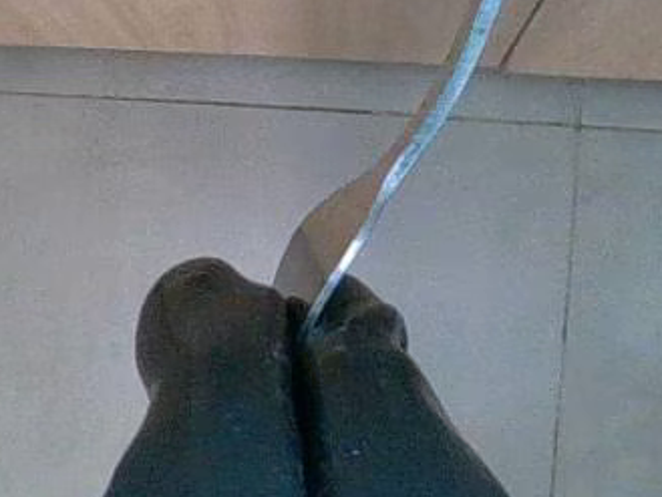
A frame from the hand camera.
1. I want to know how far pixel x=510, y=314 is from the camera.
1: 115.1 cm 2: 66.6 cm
2
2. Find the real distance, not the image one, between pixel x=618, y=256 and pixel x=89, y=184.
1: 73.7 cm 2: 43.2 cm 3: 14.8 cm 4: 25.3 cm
2
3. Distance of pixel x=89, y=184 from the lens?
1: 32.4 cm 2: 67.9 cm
2
